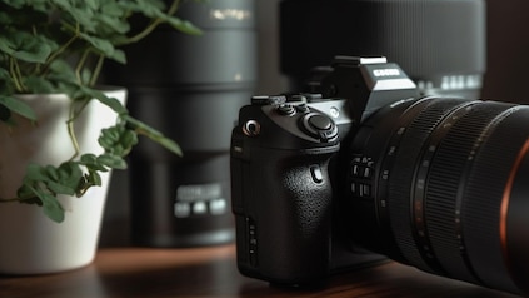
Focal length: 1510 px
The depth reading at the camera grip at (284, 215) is 71 cm.
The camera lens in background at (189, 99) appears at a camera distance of 80 cm.
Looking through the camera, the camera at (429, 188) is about 68 cm away.
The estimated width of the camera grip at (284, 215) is 4 cm.
